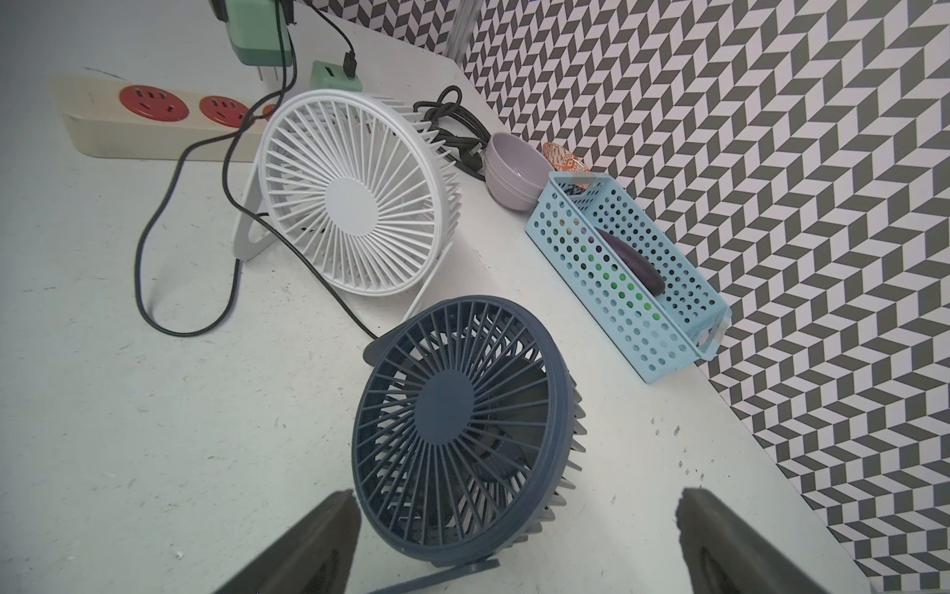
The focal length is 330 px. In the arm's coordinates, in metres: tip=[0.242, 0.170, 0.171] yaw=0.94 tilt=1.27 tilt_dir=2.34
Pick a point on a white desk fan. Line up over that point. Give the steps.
White desk fan: pixel (351, 182)
Spot straight below the gripper: (424, 545)
Error right in the image ≈ -0.087 m
Error up in the image ≈ 0.180 m
Image right, in the arm's axes = (cos(yaw), sin(yaw)) = (cos(0.94), sin(0.94)) = (0.590, 0.808)
Image up, in the arm's axes = (-sin(yaw), cos(yaw)) = (-0.808, 0.590)
Move = error right · image right + error up · image up = -0.087 · (0.590, 0.808) + 0.180 · (-0.808, 0.590) = (-0.197, 0.036) m
Goal = tip + move = (0.242, 0.170) + (-0.197, 0.036) = (0.045, 0.206) m
Distance to move = √((-0.197)² + 0.036²) = 0.200 m
Lined up before moving (within 0.02 m)? 0.200 ≥ 0.02, so no
